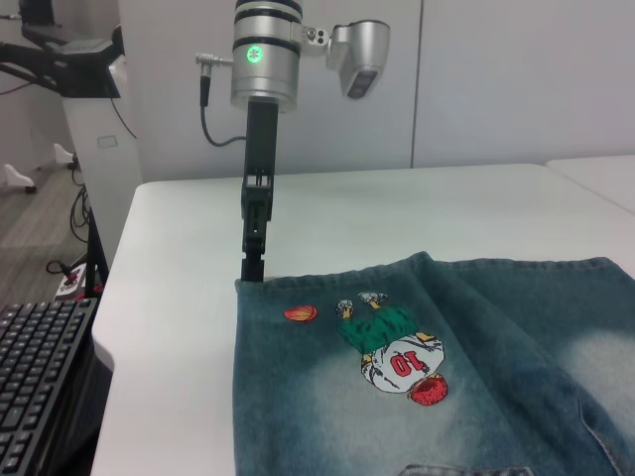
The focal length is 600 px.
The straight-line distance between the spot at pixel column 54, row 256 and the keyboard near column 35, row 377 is 170 centimeters.
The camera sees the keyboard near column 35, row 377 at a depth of 72 centimeters.
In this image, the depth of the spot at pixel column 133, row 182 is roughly 163 centimeters.
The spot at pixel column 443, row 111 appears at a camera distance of 88 centimeters.
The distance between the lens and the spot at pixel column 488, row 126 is 90 centimeters.
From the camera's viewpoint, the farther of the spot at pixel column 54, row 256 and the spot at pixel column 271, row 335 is the spot at pixel column 54, row 256.
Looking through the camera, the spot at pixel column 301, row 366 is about 43 centimeters away.
